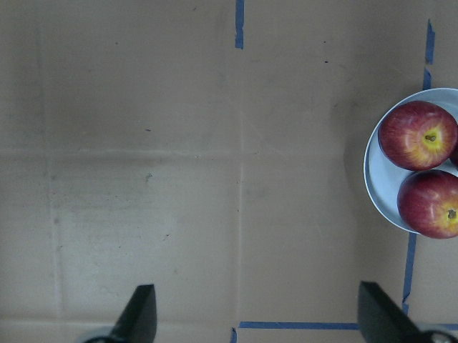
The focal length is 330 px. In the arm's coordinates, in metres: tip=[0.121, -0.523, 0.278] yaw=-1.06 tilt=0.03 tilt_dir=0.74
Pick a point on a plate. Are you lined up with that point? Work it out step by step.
Plate: at (383, 178)
Spot straight below the gripper: (241, 199)
Offset right in the picture ≈ 0.179 m
Offset up in the picture ≈ 0.026 m
Picture right, in the arm's axes = (cos(yaw), sin(yaw)) = (cos(-1.06), sin(-1.06)) = (0.489, -0.872)
Picture up, in the arm's axes = (-sin(yaw), cos(yaw)) = (0.872, 0.489)
Move = offset right · picture right + offset up · picture up = 0.179 · (0.489, -0.872) + 0.026 · (0.872, 0.489) = (0.110, -0.143) m
Target = tip + move = (0.121, -0.523) + (0.110, -0.143) = (0.231, -0.666) m
Distance to move = √(0.110² + (-0.143)²) = 0.180 m
Lined up (within 0.02 m)? 0.180 ≥ 0.02, so no
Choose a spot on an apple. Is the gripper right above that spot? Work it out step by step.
Apple: at (418, 131)
Spot straight below the gripper: (241, 199)
Offset right in the picture ≈ 0.187 m
Offset up in the picture ≈ 0.081 m
Picture right, in the arm's axes = (cos(yaw), sin(yaw)) = (cos(-1.06), sin(-1.06)) = (0.489, -0.872)
Picture up, in the arm's axes = (-sin(yaw), cos(yaw)) = (0.872, 0.489)
Move = offset right · picture right + offset up · picture up = 0.187 · (0.489, -0.872) + 0.081 · (0.872, 0.489) = (0.162, -0.123) m
Target = tip + move = (0.121, -0.523) + (0.162, -0.123) = (0.283, -0.646) m
Distance to move = √(0.162² + (-0.123)²) = 0.203 m
Lined up (within 0.02 m)? 0.203 ≥ 0.02, so no
